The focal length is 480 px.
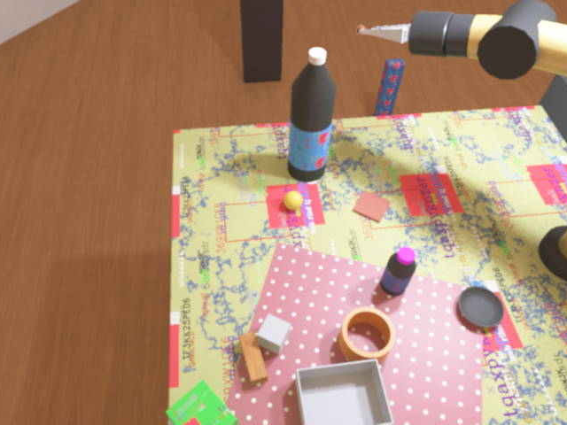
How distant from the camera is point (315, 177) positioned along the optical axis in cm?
108.4

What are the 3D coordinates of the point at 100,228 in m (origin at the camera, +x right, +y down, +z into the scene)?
(-0.727, 0.065, 1.894)

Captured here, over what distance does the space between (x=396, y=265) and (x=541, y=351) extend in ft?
1.003

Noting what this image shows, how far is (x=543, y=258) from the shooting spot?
0.970 metres

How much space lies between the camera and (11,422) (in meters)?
1.456

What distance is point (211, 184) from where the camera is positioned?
3.540ft

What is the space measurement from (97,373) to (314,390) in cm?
101.9

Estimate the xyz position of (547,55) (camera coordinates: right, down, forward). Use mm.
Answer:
(410, -245, 748)

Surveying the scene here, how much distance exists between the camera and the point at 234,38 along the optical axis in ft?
8.842

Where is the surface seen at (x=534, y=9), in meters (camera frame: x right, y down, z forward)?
(0.405, -0.328, 0.775)

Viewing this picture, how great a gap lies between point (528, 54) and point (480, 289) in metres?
0.431

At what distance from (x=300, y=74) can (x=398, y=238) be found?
39.0 cm

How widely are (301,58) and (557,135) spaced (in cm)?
164.0

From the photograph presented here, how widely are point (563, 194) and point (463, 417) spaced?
0.589m

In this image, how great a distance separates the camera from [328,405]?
0.796m

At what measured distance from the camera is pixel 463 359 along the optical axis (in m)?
0.852

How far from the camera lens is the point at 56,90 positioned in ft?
7.828

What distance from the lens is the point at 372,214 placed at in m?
1.032
